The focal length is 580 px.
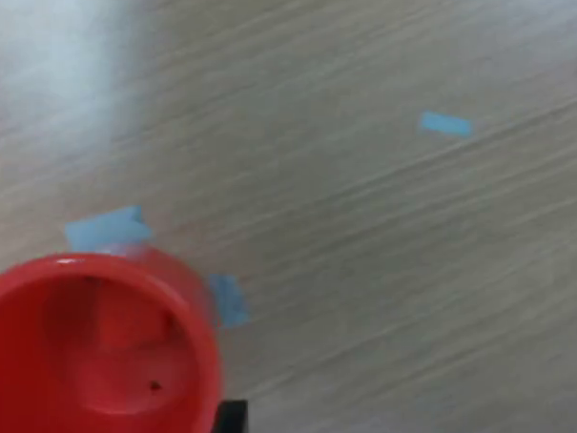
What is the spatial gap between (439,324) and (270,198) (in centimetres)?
10.1

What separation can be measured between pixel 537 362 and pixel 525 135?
0.362ft

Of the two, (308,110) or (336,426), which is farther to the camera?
(336,426)

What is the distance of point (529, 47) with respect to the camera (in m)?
0.27

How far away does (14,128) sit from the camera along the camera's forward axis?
257 mm

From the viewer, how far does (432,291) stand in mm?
278

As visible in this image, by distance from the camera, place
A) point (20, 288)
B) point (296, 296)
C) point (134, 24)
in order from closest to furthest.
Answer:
1. point (20, 288)
2. point (134, 24)
3. point (296, 296)

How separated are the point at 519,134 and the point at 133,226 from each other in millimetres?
182

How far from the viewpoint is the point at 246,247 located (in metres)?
0.27

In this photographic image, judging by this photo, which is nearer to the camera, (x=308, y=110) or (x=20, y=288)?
(x=20, y=288)

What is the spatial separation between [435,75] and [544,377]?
156mm

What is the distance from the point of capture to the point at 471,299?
0.917ft

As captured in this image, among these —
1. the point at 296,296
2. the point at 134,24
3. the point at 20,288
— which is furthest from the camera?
the point at 296,296

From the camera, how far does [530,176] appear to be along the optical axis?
27.3 cm

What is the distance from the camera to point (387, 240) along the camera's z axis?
0.897ft

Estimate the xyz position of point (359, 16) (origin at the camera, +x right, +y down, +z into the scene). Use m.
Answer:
(0.031, -0.088, 0.259)

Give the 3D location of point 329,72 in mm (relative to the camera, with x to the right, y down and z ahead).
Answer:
(18, -64, 261)

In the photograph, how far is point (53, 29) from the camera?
252mm

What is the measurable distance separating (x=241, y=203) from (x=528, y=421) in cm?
17.8

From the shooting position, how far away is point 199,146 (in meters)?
0.26

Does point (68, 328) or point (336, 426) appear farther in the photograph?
point (336, 426)

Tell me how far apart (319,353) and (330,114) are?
0.11 meters

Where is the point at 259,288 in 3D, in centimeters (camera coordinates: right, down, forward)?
(-1.3, 3.4, 27.3)
